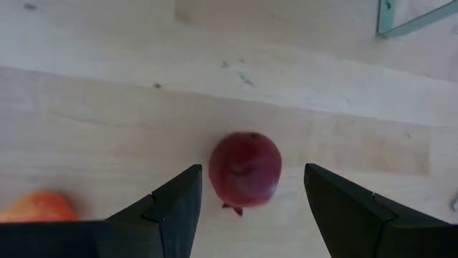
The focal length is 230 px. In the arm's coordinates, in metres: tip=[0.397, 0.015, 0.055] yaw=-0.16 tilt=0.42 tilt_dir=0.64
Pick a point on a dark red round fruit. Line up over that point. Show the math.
Dark red round fruit: pixel (245, 168)
Spot straight below the gripper: (235, 162)
Offset right in the image: about 0.006 m
Offset up in the image: about -0.004 m
Image right, in the arm's axes = (cos(yaw), sin(yaw)) = (cos(-0.16), sin(-0.16)) = (0.987, -0.159)
Image up, in the arm's axes = (-sin(yaw), cos(yaw)) = (0.159, 0.987)
Move = offset right * image right + offset up * image up = 0.006 * (0.987, -0.159) + (-0.004) * (0.159, 0.987) = (0.005, -0.005) m
New position = tip + move = (0.397, 0.015) + (0.005, -0.005) = (0.402, 0.010) m
Distance to move = sqrt(0.005^2 + (-0.005)^2) = 0.007 m
Lined up already (within 0.02 m)? 0.007 < 0.02, so yes
